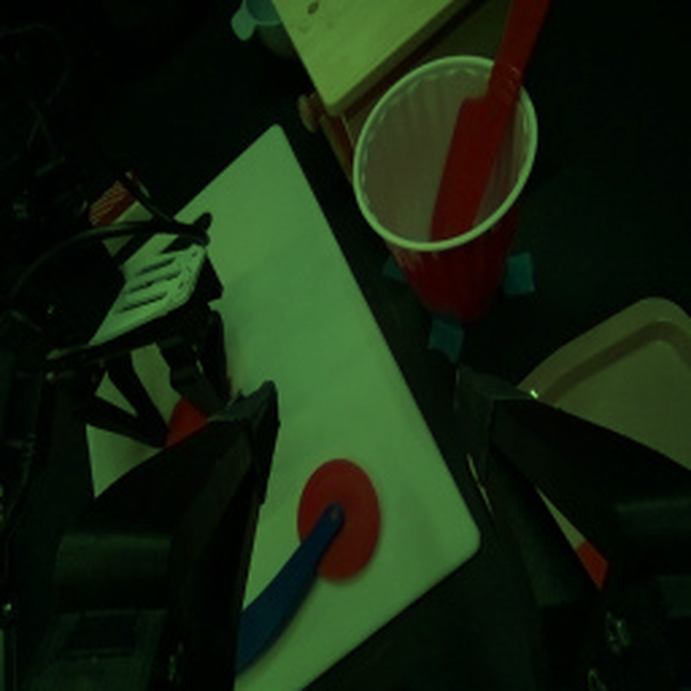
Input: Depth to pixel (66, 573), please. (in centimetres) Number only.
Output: 6.9
